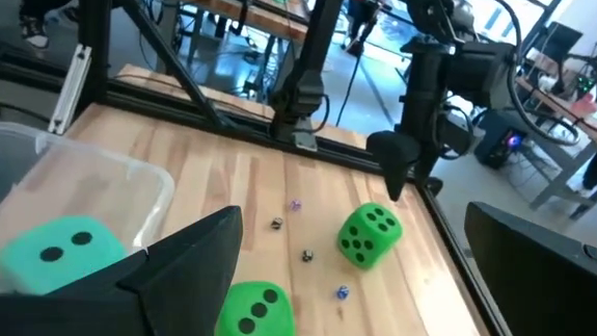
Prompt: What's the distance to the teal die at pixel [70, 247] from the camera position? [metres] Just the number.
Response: 0.321

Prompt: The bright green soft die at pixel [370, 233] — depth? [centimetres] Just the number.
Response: 53.5

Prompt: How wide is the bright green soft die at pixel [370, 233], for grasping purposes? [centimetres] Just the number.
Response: 10.6

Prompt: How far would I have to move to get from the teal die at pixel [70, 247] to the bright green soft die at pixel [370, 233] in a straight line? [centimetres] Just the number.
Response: 37.9

